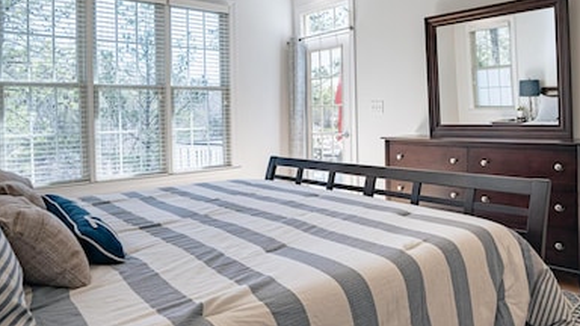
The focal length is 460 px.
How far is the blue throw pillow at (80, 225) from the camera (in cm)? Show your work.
Edges: (59, 195), (115, 265)
Real size ~ 26.4 cm
Size in pixels = sqrt((115 - 59)**2 + (265 - 195)**2) = 90 px
Depth = focal length * real size / size in pixels = 460 * 26.4 / 90 = 134.9 cm
